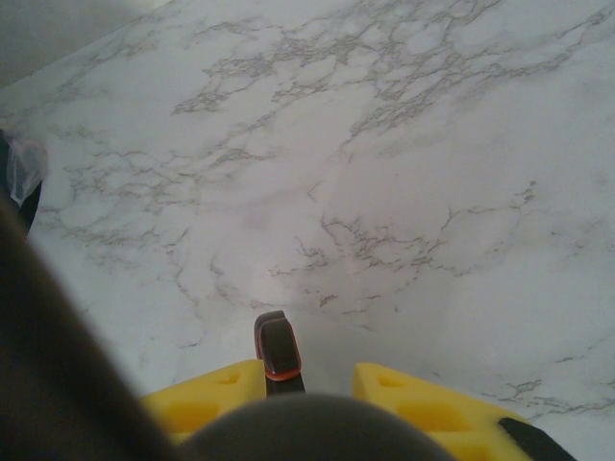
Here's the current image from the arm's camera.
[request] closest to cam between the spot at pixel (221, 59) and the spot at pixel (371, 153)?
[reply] The spot at pixel (371, 153)
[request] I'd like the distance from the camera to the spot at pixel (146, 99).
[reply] 414 mm
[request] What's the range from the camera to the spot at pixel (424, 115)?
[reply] 288 mm
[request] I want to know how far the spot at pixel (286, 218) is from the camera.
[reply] 304 mm
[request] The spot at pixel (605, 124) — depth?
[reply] 240 mm
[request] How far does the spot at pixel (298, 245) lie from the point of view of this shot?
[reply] 293 mm
